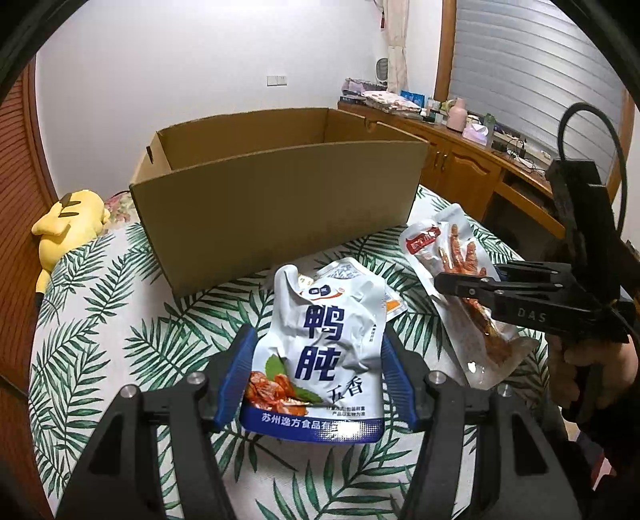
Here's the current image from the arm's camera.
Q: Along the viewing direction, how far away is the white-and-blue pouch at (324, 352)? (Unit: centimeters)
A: 10 centimetres
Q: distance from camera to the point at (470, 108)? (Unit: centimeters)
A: 129 centimetres
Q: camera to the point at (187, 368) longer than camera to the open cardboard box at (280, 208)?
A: no
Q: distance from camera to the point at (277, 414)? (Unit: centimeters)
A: 10 centimetres
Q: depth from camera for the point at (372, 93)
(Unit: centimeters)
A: 152 centimetres
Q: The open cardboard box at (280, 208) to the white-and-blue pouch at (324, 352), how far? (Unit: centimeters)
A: 14 centimetres
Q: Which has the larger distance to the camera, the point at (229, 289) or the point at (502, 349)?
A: the point at (229, 289)
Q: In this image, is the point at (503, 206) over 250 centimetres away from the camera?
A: no
